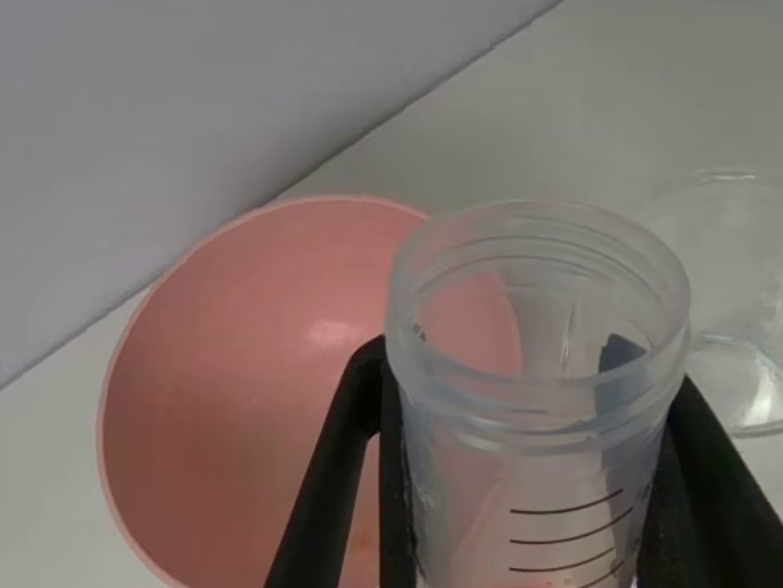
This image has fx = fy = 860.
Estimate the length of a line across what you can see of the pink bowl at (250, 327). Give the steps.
True size ~ 14.0 cm
Edge pixels: (145, 562), (315, 196)
Size in the image = sqrt((315 - 145)**2 + (562 - 196)**2) = 404 px
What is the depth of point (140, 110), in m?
0.334
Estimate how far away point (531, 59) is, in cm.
40.7
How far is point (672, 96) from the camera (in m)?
0.384
